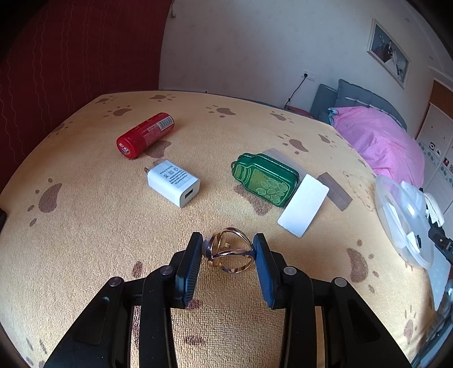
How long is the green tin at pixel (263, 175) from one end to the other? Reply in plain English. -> Roughly 2.6 inches at its longest.
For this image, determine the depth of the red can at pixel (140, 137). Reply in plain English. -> It's roughly 7.3 inches from the lens.
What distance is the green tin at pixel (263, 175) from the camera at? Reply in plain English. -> Its depth is about 6.5 inches.
